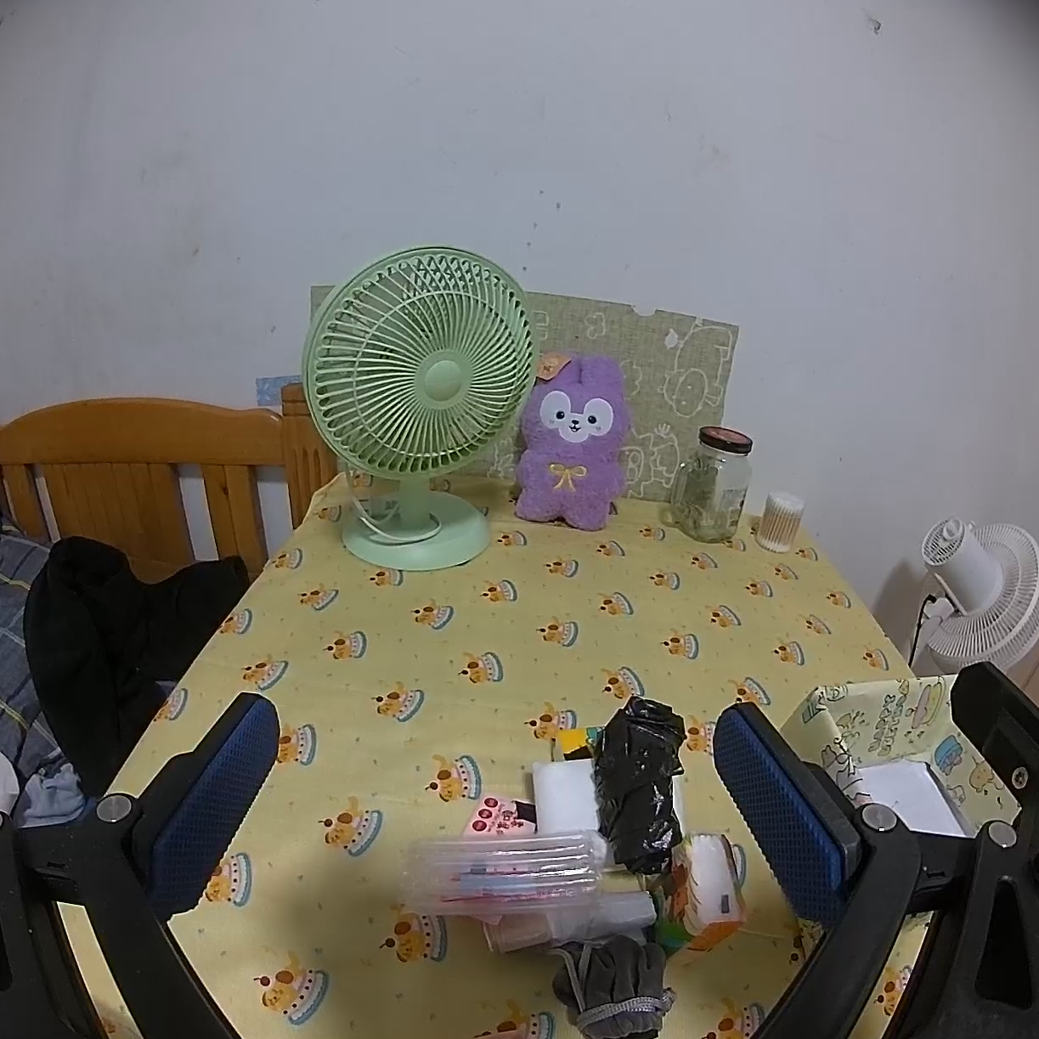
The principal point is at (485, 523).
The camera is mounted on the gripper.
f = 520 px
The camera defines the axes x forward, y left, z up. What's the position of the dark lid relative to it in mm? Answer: (593, -288, 134)
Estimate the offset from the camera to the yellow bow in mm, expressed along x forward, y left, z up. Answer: (629, -88, 91)
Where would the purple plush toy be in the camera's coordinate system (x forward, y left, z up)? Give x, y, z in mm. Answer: (624, -100, 162)
